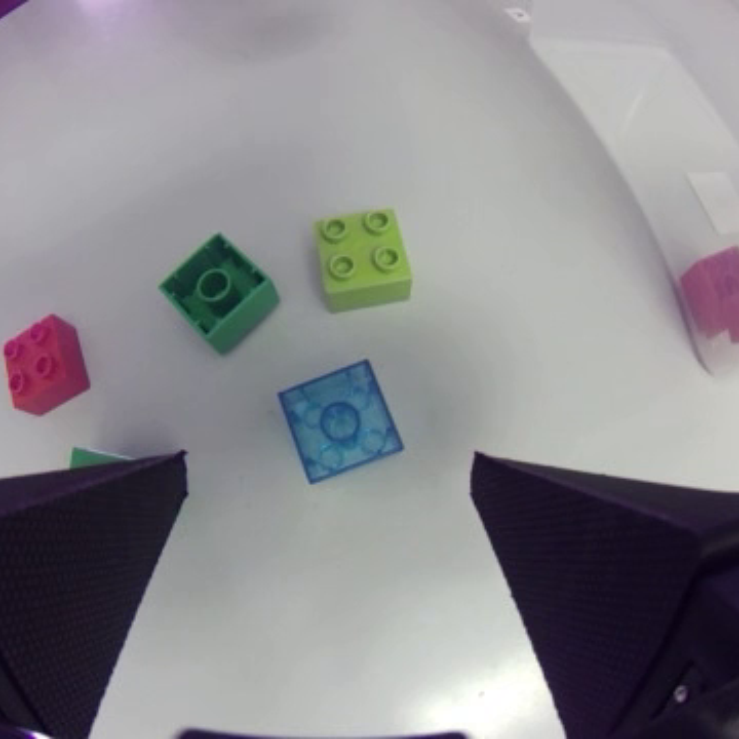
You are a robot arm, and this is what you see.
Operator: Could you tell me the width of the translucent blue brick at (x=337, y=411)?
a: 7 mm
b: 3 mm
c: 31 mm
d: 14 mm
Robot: c
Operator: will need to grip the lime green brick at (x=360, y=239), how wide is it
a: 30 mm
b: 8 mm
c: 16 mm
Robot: a
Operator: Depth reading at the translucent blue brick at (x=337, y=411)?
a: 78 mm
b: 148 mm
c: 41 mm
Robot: b
